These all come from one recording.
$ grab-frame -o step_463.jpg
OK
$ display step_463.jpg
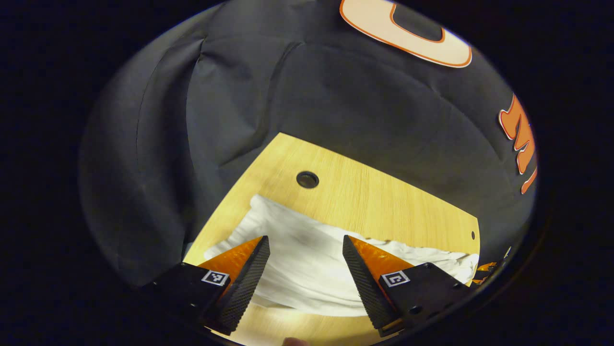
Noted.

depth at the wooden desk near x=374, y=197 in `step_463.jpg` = 0.375 m.
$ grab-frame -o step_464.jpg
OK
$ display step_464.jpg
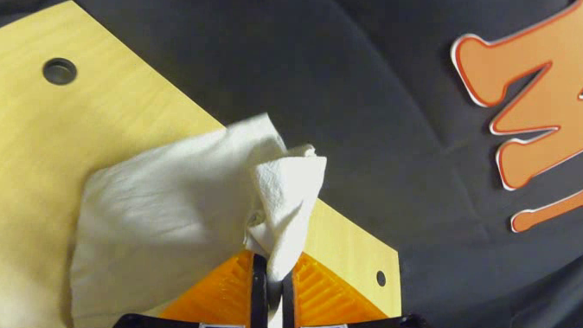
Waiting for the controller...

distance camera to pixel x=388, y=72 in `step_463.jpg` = 0.210 m.
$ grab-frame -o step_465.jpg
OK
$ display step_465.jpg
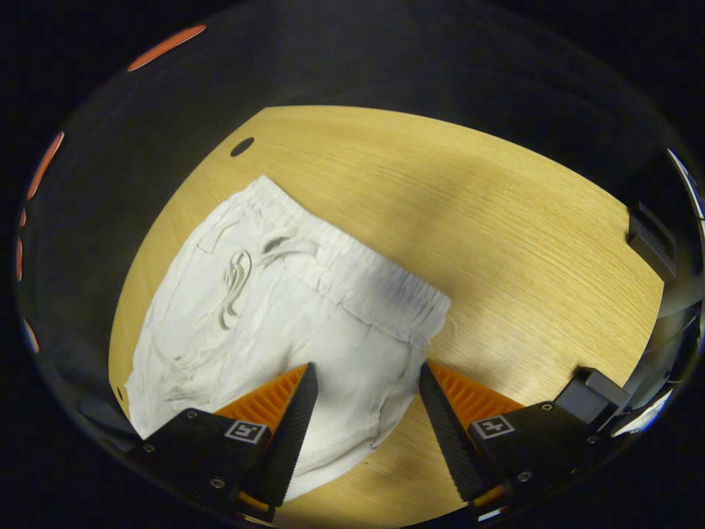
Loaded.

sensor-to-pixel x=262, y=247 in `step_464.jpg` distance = 0.125 m.
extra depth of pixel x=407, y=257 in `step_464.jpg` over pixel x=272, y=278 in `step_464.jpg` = 0.641 m.
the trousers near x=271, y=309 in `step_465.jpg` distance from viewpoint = 0.172 m.
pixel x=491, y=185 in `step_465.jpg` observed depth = 0.172 m.
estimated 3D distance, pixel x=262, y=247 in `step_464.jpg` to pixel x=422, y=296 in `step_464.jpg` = 1.092 m.
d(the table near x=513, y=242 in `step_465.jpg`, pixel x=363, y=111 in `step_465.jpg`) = 0.299 m.
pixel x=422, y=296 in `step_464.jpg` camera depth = 0.894 m.
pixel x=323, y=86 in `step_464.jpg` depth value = 0.398 m.
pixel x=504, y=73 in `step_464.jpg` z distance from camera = 0.279 m.
